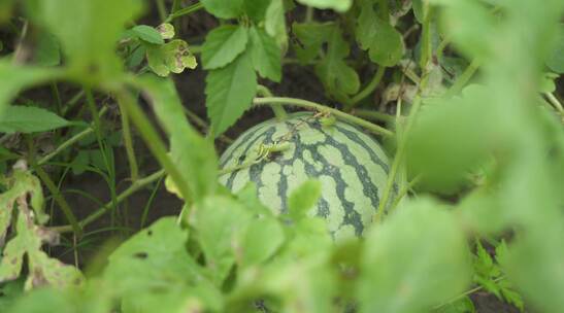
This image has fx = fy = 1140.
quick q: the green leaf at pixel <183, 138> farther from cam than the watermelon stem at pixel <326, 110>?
Nope
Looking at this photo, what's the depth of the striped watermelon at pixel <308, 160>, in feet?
4.9 feet
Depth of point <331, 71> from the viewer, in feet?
5.5 feet
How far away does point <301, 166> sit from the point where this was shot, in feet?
4.8 feet
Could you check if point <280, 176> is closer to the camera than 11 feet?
Yep
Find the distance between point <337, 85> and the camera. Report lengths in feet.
5.5 feet
